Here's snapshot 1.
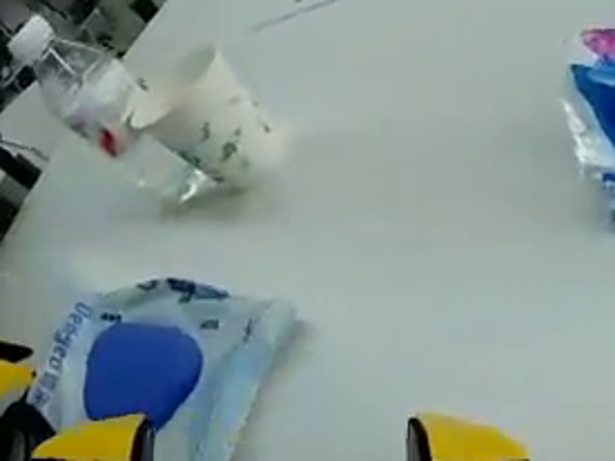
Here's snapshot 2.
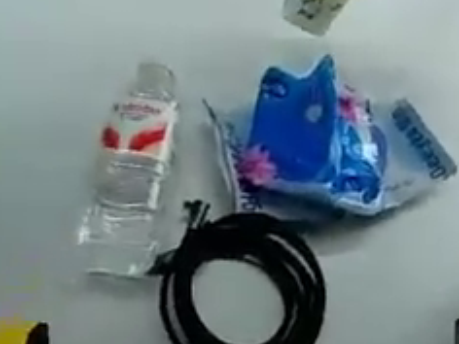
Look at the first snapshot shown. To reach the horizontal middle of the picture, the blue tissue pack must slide right.
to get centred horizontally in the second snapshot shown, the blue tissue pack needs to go left.
